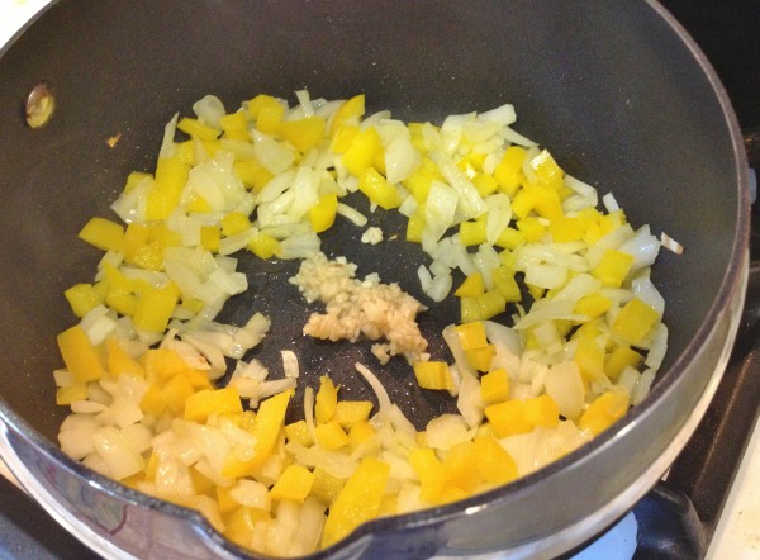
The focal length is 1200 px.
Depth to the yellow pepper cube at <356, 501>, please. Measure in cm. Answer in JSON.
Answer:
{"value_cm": 32.7}
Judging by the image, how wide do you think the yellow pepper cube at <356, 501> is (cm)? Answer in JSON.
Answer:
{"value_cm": 1.2}
